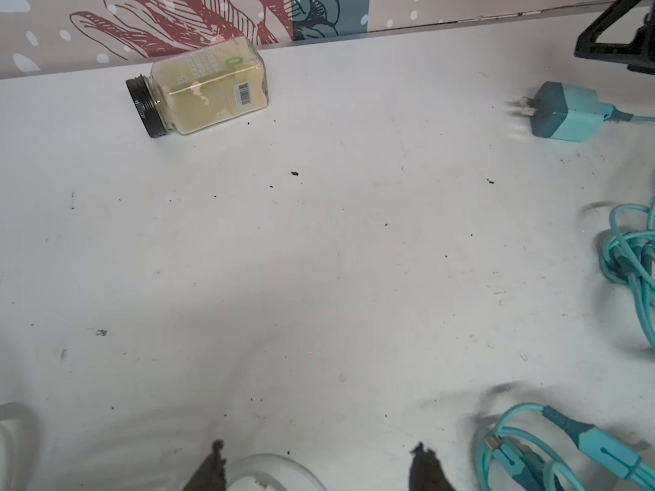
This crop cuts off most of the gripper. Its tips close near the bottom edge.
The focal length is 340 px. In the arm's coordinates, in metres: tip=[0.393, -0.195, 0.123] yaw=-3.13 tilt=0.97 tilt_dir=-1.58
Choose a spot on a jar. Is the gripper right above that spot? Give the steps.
Jar: pixel (202, 87)
Going straight down, the gripper lands at: (304, 471)
Error right in the picture: about -0.081 m
Error up in the picture: about 0.248 m
Picture right, in the arm's axes = (cos(yaw), sin(yaw)) = (cos(-3.13), sin(-3.13)) = (-1.000, -0.012)
Picture up, in the arm's axes = (-sin(yaw), cos(yaw)) = (0.012, -1.000)
Move = error right * picture right + error up * picture up = -0.081 * (-1.000, -0.012) + 0.248 * (0.012, -1.000) = (0.084, -0.247) m
New position = tip + move = (0.393, -0.195) + (0.084, -0.247) = (0.477, -0.442) m
Distance to move = sqrt(0.084^2 + (-0.247)^2) = 0.261 m
Lined up (within 0.02 m)? 0.261 >= 0.02, so no
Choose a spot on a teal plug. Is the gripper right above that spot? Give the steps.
Teal plug: pixel (565, 110)
Going straight down, the gripper lands at: (304, 471)
Error right in the picture: about 0.216 m
Error up in the picture: about 0.244 m
Picture right, in the arm's axes = (cos(yaw), sin(yaw)) = (cos(-3.13), sin(-3.13)) = (-1.000, -0.012)
Picture up, in the arm's axes = (-sin(yaw), cos(yaw)) = (0.012, -1.000)
Move = error right * picture right + error up * picture up = 0.216 * (-1.000, -0.012) + 0.244 * (0.012, -1.000) = (-0.213, -0.247) m
New position = tip + move = (0.393, -0.195) + (-0.213, -0.247) = (0.180, -0.442) m
Distance to move = sqrt((-0.213)^2 + (-0.247)^2) = 0.326 m
Lined up (within 0.02 m)? 0.326 >= 0.02, so no
